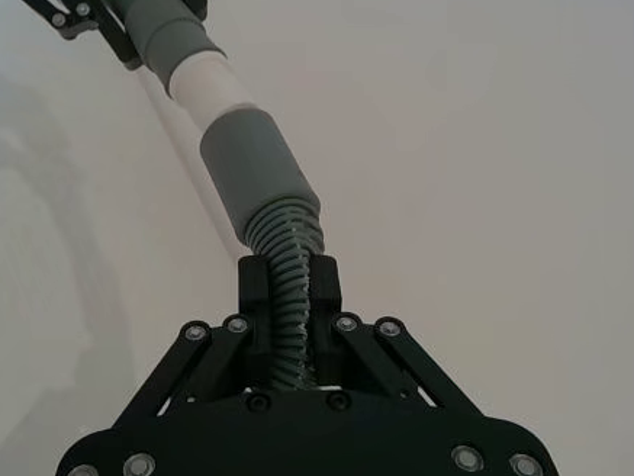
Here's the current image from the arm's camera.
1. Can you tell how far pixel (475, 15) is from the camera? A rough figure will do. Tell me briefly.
The camera is separated from pixel (475, 15) by 0.50 m.
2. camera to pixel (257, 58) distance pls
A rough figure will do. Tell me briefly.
Along the camera's viewing axis, pixel (257, 58) is 0.46 m out.
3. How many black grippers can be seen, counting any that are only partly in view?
There are two black grippers in view.
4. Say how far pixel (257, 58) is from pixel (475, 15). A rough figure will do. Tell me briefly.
In the real scene, pixel (257, 58) and pixel (475, 15) are separated by 0.19 m, point to point.
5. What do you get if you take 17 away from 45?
28
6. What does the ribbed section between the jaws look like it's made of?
Grey plastic
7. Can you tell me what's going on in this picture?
Black robot grippers are at either end of a grey and white tube with a ribbed section, in front of a plain pale surface.
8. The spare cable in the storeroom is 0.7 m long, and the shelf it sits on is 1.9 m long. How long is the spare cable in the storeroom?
0.7 m
